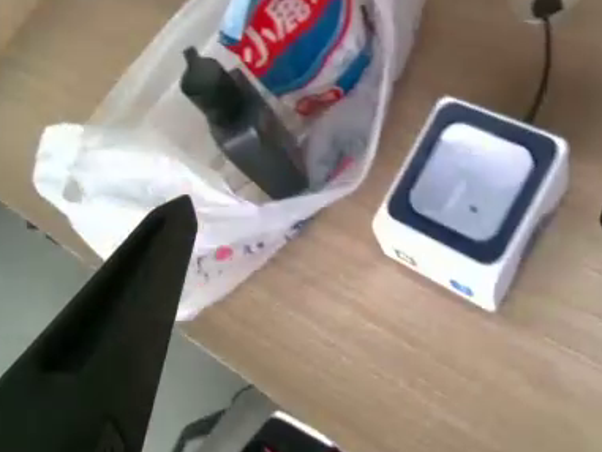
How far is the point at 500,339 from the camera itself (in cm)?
33.4

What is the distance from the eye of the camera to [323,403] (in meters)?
0.358

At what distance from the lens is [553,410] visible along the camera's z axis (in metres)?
0.307

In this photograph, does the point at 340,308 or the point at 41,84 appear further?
the point at 41,84

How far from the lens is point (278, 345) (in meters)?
0.385

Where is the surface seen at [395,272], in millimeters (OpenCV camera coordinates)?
(71, 34, 377)

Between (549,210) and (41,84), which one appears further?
(41,84)

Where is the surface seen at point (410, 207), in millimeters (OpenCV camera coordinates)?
(71, -12, 330)

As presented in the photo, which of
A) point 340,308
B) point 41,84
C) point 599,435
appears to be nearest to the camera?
point 599,435

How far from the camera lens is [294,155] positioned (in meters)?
0.418

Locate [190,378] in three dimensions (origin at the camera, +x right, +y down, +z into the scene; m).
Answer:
(-0.244, 0.342, 1.185)

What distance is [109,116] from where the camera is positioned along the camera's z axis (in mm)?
433

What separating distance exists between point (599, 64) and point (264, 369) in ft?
1.151

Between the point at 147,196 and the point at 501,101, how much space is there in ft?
0.915

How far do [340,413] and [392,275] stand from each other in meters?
0.103

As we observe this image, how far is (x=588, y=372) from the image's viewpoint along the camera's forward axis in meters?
0.309

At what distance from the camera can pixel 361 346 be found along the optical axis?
14.33 inches

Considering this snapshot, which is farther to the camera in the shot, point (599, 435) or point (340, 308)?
point (340, 308)

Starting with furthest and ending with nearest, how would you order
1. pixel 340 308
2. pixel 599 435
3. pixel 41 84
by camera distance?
pixel 41 84 → pixel 340 308 → pixel 599 435

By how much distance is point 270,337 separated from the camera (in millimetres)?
389

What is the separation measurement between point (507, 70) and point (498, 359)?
9.28 inches

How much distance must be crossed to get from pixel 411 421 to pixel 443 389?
2.9cm

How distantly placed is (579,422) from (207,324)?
10.64 inches
